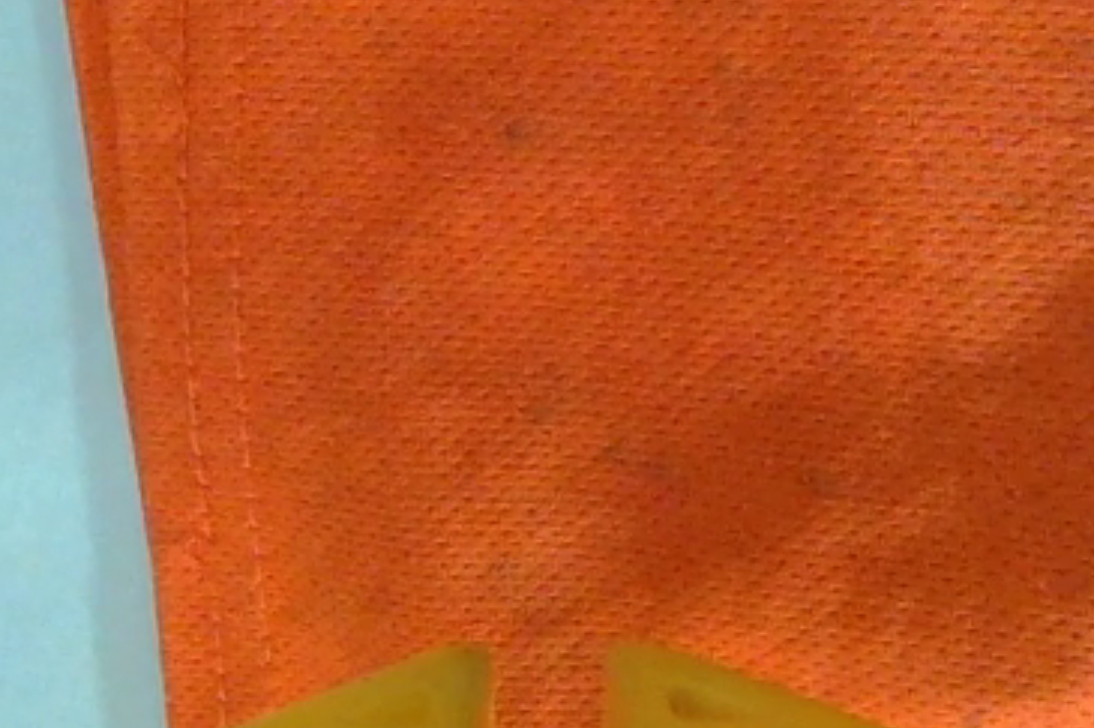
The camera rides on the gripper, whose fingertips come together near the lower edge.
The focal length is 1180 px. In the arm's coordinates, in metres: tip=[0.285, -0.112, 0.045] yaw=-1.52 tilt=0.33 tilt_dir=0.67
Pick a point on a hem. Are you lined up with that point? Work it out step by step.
Hem: pixel (181, 301)
Going straight down, the gripper lands at: (588, 587)
Error right in the picture ≈ -0.042 m
Error up in the picture ≈ 0.027 m
Picture right, in the arm's axes = (cos(yaw), sin(yaw)) = (cos(-1.52), sin(-1.52)) = (0.051, -0.999)
Picture up, in the arm's axes = (-sin(yaw), cos(yaw)) = (0.999, 0.051)
Move = error right × picture right + error up × picture up = -0.042 × (0.051, -0.999) + 0.027 × (0.999, 0.051) = (0.025, 0.043) m
Target = tip + move = (0.285, -0.112) + (0.025, 0.043) = (0.310, -0.069) m
Distance to move = √(0.025² + 0.043²) = 0.050 m
Lined up (within 0.02 m)? 0.050 ≥ 0.02, so no
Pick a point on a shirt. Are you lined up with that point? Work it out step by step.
Shirt: pixel (825, 91)
Going straight down, the gripper lands at: (588, 587)
Error right in the picture ≈ 0.021 m
Error up in the picture ≈ 0.048 m
Picture right, in the arm's axes = (cos(yaw), sin(yaw)) = (cos(-1.52), sin(-1.52)) = (0.051, -0.999)
Picture up, in the arm's axes = (-sin(yaw), cos(yaw)) = (0.999, 0.051)
Move = error right × picture right + error up × picture up = 0.021 × (0.051, -0.999) + 0.048 × (0.999, 0.051) = (0.049, -0.019) m
Target = tip + move = (0.285, -0.112) + (0.049, -0.019) = (0.334, -0.131) m
Distance to move = √(0.049² + (-0.019)²) = 0.053 m
Lined up (within 0.02 m)? 0.053 ≥ 0.02, so no
